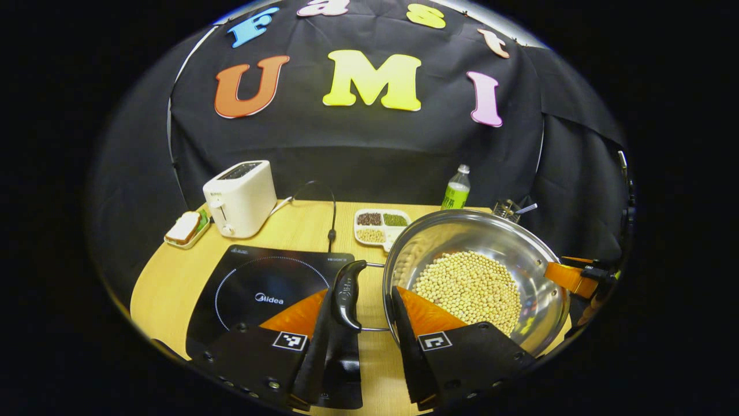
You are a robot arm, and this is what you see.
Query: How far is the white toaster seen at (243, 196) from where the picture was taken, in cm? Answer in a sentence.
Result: The white toaster seen at (243, 196) lies at roughly 34.5 centimeters from the camera.
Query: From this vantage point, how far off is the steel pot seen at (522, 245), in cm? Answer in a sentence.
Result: The distance from the camera to the steel pot seen at (522, 245) is 19.9 centimeters.
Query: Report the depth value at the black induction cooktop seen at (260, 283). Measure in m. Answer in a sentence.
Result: Measured from the camera, the black induction cooktop seen at (260, 283) is 0.238 meters away.
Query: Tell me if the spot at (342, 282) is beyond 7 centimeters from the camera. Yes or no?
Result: Yes.
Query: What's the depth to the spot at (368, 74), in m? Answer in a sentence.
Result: The spot at (368, 74) has a depth from the camera of 0.472 meters.
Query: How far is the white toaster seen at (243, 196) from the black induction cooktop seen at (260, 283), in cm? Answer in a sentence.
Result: The white toaster seen at (243, 196) and the black induction cooktop seen at (260, 283) sit about 22.6 centimeters from each other.
